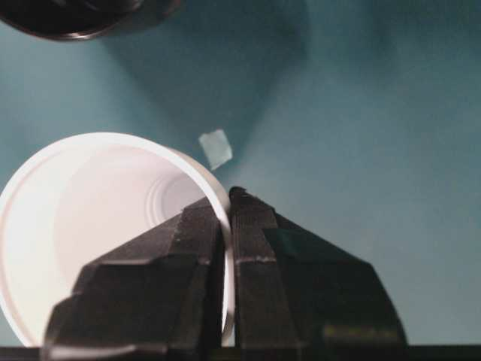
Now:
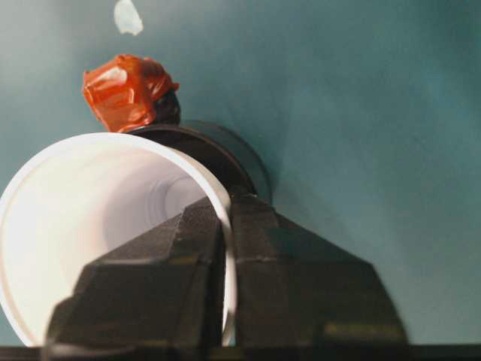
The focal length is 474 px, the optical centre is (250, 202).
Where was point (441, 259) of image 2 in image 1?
[402, 29]
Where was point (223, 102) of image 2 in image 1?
out of view
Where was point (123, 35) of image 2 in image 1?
out of view
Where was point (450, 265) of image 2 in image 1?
[411, 36]
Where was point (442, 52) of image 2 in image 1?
out of view
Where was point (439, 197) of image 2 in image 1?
out of view
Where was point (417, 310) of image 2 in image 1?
[376, 90]
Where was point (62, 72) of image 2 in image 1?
out of view
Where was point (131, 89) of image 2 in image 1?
out of view
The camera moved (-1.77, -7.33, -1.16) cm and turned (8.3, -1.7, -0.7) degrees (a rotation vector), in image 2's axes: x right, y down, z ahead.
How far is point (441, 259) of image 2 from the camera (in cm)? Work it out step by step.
In image 1: (402, 29)
Lens distortion: small
Corrected for the turn = (402, 29) rotated by (-8.3, 1.7, 0.7) degrees = (413, 104)
Disparity in y = 104 - 259 = -155 px
Pixels from centre = 104 - 202 = -98 px
Depth = (focal length × move down - pixels from centre × move ahead) / disparity = (474 × (-7.33) - (-98) × (-1.16)) / (-155) = (-3474.42 - 113.68) / (-155) = -3588.1 / (-155) = 23.1 cm
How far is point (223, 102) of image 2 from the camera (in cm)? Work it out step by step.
In image 1: out of view, so can't triangulate
Depth ≈ 22.4 cm
